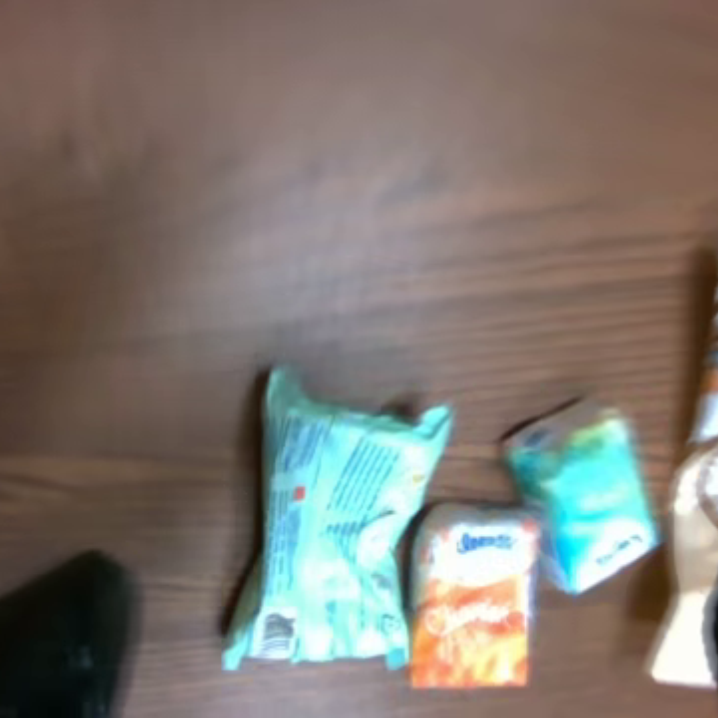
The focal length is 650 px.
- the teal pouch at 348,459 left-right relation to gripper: left
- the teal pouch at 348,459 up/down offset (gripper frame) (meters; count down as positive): 0.070
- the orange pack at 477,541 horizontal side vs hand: right
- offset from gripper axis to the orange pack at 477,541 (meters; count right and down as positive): [0.027, 0.116]
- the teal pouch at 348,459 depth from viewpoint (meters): 0.247
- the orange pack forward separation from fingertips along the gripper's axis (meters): 0.141
